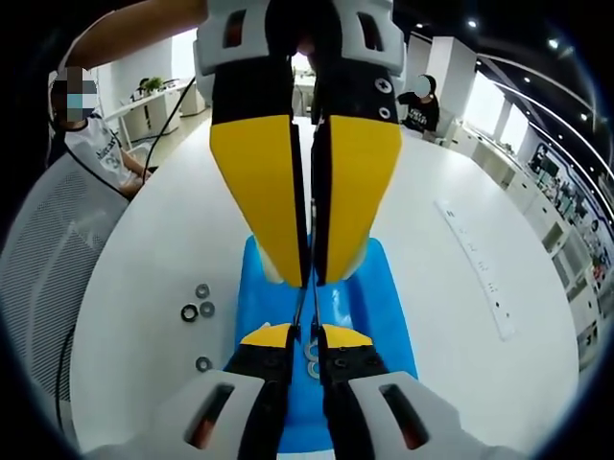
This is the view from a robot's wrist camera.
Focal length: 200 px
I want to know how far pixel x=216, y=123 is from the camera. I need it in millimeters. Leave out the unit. 45
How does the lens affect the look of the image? The wide fisheye lens bends straight lines and leaves the corners dark.
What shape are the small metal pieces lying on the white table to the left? They are round rings with a hole in the middle.
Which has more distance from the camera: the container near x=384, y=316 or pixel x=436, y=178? pixel x=436, y=178
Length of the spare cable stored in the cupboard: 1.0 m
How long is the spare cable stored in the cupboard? 1.0 m
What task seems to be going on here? Small metal rings seem to be getting picked up or sorted between the table and a blue tray.
